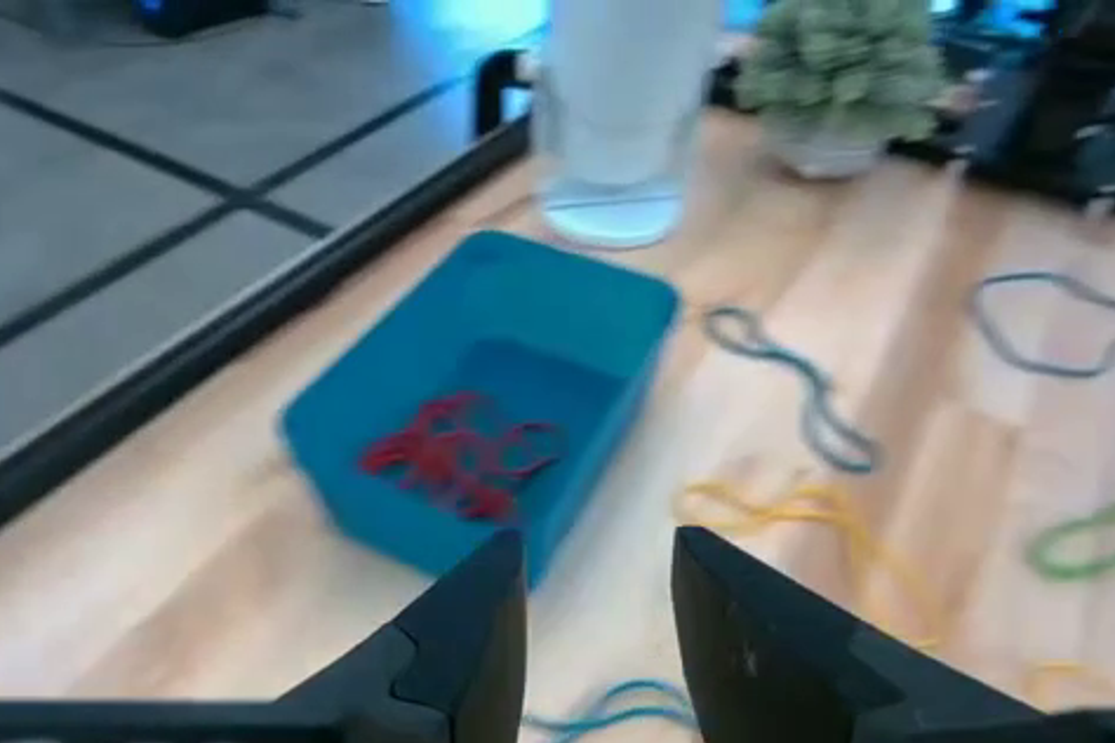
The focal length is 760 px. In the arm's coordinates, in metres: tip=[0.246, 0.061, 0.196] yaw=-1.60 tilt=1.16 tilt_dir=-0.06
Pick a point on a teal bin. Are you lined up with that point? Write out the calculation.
Teal bin: pixel (483, 412)
Going straight down, the gripper lands: below the picture
Error right in the picture ~ -0.026 m
Error up in the picture ~ 0.244 m
Picture right, in the arm's axes = (cos(yaw), sin(yaw)) = (cos(-1.60), sin(-1.60)) = (-0.029, -1.000)
Picture up, in the arm's axes = (-sin(yaw), cos(yaw)) = (1.000, -0.029)
Move = error right * picture right + error up * picture up = -0.026 * (-0.029, -1.000) + 0.244 * (1.000, -0.029) = (0.245, 0.019) m
Target = tip + move = (0.246, 0.061) + (0.245, 0.019) = (0.491, 0.080) m
Length of the move = sqrt(0.245**2 + 0.019**2) = 0.246 m
Lined up (within 0.02 m)? 0.246 >= 0.02, so no
